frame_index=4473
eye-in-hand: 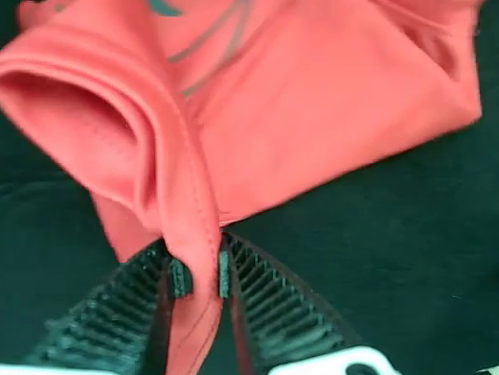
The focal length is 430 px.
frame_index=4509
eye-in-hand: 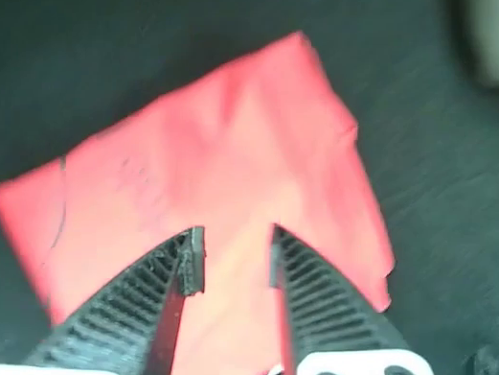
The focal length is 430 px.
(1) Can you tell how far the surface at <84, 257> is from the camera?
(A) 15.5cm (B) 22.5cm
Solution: B
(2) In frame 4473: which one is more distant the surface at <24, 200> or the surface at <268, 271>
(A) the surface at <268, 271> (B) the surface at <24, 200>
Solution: B
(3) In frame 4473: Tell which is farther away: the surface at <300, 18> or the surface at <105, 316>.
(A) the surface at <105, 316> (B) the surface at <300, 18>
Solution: B
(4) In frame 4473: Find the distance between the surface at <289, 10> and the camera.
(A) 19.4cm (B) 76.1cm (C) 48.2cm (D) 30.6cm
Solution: A
